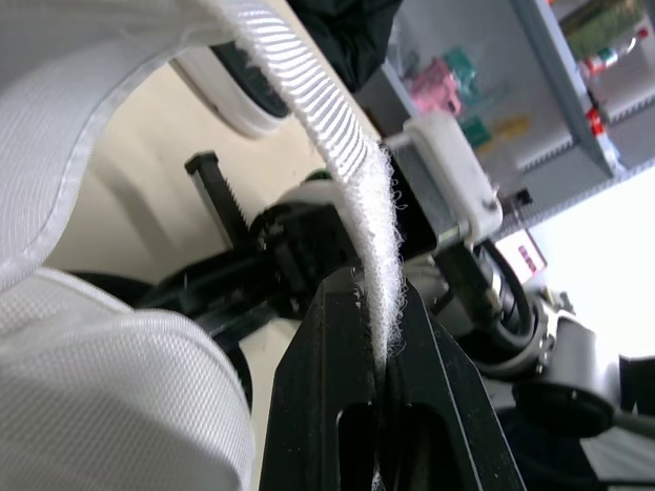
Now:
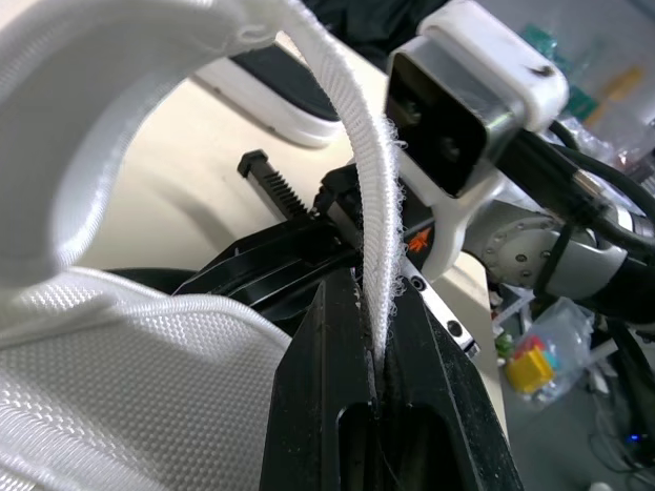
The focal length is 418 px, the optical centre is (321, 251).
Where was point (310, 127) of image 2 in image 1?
[253, 117]
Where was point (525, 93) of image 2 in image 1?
[472, 218]
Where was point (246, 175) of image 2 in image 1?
[193, 172]
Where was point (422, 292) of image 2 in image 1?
hidden
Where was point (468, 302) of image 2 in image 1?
hidden
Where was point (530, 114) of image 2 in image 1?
[471, 233]
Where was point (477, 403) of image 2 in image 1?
on the gripper
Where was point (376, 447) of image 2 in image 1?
on the gripper
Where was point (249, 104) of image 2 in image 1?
[197, 76]
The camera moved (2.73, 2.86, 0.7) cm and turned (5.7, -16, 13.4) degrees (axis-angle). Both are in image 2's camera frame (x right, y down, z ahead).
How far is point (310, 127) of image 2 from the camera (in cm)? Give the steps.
Match in image 1: (253, 117)
Lens distortion: small
With the camera's turn undone = (253, 117) rotated by (-5.7, 16, -13.4) degrees = (346, 168)
Shift in y = 168 - 127 = 41 px
Pixels from centre = 168 - 251 = -83 px
Depth = (focal length * move down - pixels from centre * move ahead) / shift = (418 * 2.86 - (-83) * 0.7) / 41 = (1195.48 - (-58.1)) / 41 = 1253.58 / 41 = 30.6 cm
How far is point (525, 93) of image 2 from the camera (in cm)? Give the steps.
Match in image 1: (472, 218)
Lens distortion: small
With the camera's turn undone = (472, 218) rotated by (-5.7, 16, -13.4) degrees = (611, 204)
Shift in y = 204 - 93 = 111 px
Pixels from centre = 204 - 251 = -47 px
Depth = (focal length * move down - pixels from centre * move ahead) / shift = (418 * 2.86 - (-47) * 0.7) / 111 = (1195.48 - (-32.9)) / 111 = 1228.38 / 111 = 11.1 cm
